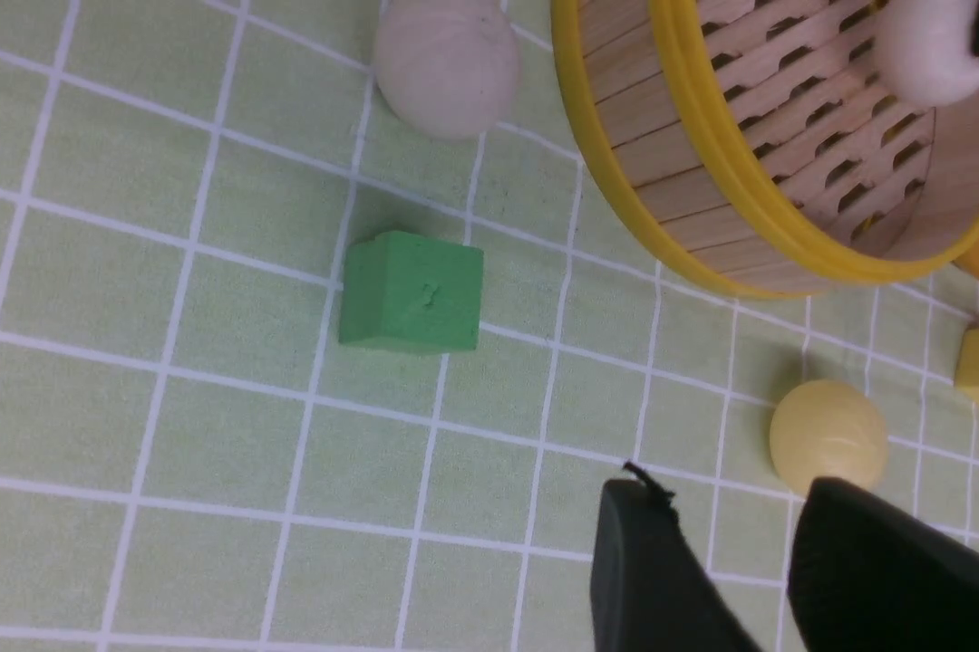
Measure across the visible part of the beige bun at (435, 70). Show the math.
True size ≈ 5.0 cm
Edges: (373, 70), (518, 70)
Size in pixels = 518 − 373 = 145 px
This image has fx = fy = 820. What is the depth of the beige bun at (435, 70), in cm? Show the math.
Distance from the camera = focal length × true size ÷ size in pixels = 820 × 5.0 ÷ 145 = 28.3 cm
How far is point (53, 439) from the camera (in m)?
0.236
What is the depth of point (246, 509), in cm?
26.2
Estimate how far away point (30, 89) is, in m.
0.241
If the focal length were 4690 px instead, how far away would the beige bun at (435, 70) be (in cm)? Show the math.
Distance from the camera = focal length × true size ÷ size in pixels = 4690 × 5.0 ÷ 145 = 161.7 cm
